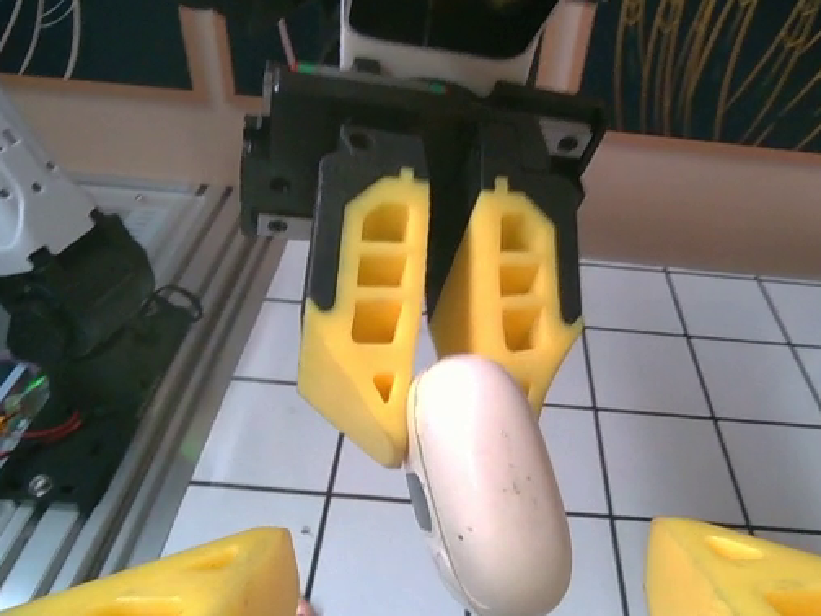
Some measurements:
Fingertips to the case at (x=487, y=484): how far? It's 0.018m.
